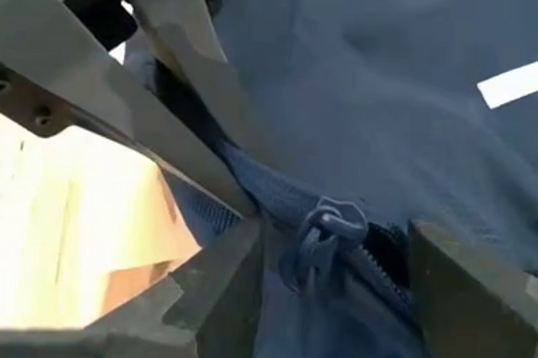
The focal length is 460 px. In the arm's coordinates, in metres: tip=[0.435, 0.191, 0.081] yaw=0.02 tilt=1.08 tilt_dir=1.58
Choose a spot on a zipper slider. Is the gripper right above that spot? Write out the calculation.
Zipper slider: pixel (333, 231)
Going straight down, the gripper lands at: (339, 248)
Error right in the image: about -0.002 m
Error up in the image: about 0.002 m
Image right, in the arm's axes = (cos(yaw), sin(yaw)) = (cos(0.02), sin(0.02)) = (1.000, 0.020)
Image up, in the arm's axes = (-sin(yaw), cos(yaw)) = (-0.020, 1.000)
Move = error right * image right + error up * image up = -0.002 * (1.000, 0.020) + 0.002 * (-0.020, 1.000) = (-0.002, 0.002) m
Goal = tip + move = (0.435, 0.191) + (-0.002, 0.002) = (0.433, 0.193) m
Distance to move = sqrt((-0.002)^2 + 0.002^2) = 0.003 m
Lined up (within 0.02 m)? 0.003 < 0.02, so yes
